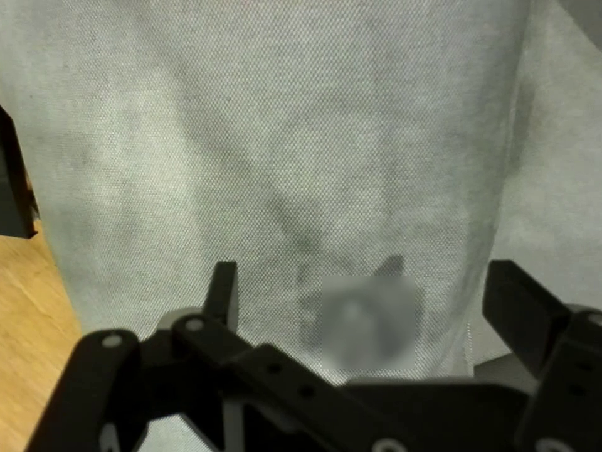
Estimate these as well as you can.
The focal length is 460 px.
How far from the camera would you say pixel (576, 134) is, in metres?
0.432 m
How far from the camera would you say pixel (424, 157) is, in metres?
0.200 m
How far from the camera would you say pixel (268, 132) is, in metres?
0.197 m
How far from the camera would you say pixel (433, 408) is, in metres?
0.091 m
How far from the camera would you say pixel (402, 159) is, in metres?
0.199 m
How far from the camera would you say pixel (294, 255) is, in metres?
0.214 m
